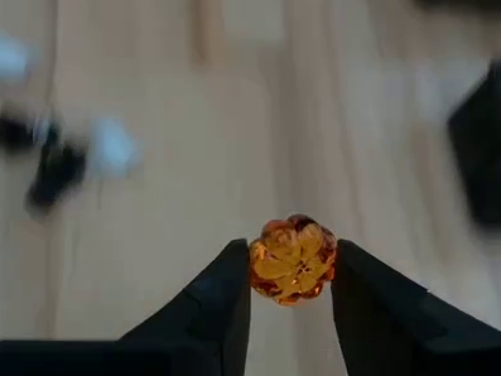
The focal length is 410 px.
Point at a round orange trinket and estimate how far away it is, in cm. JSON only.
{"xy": [292, 260], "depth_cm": 10.2}
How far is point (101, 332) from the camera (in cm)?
17.6
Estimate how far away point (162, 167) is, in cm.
20.8
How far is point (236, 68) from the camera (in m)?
0.241
